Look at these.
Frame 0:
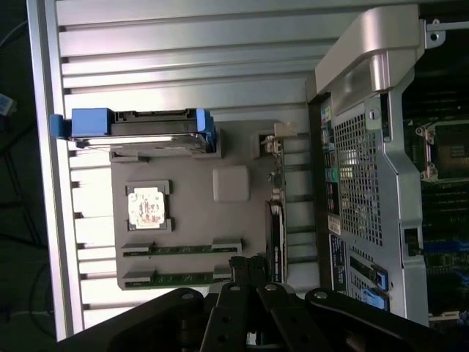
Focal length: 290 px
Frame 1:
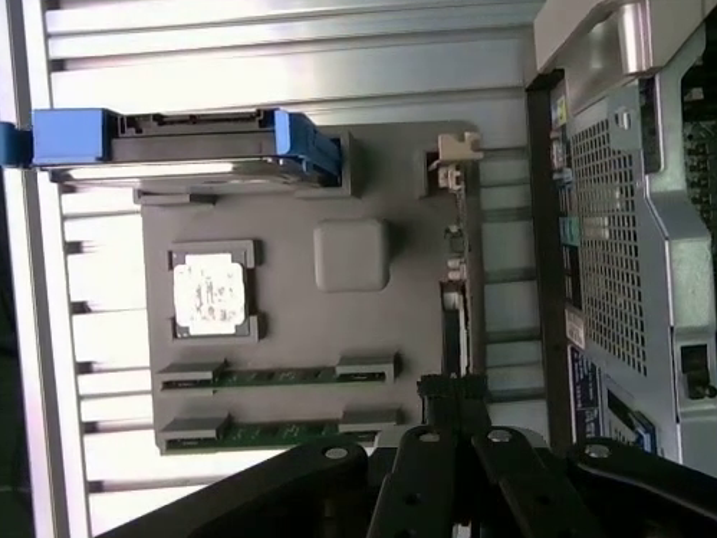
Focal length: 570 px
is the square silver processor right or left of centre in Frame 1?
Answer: Left
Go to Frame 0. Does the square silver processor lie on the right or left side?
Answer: Left
